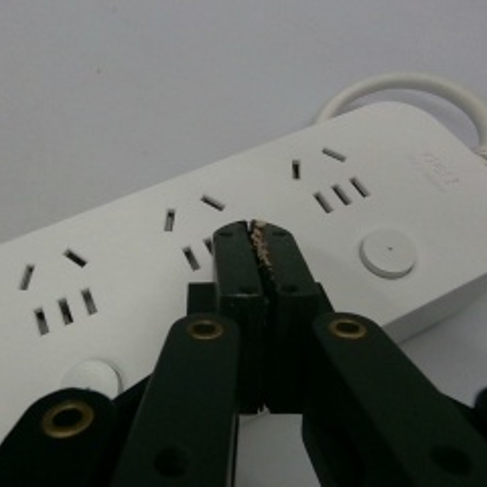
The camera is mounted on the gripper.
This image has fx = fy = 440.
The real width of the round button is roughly 15 mm.
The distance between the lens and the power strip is 115 mm.
